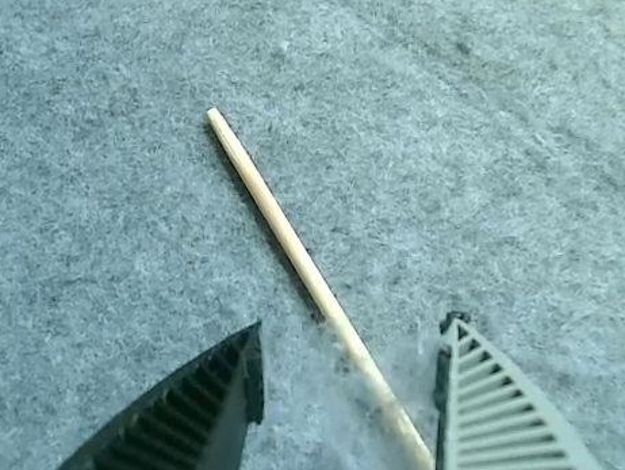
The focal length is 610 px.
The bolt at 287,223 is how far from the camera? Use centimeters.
can't see any bolt

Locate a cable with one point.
cable not found

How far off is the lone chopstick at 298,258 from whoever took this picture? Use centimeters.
18.3cm

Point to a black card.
not in frame

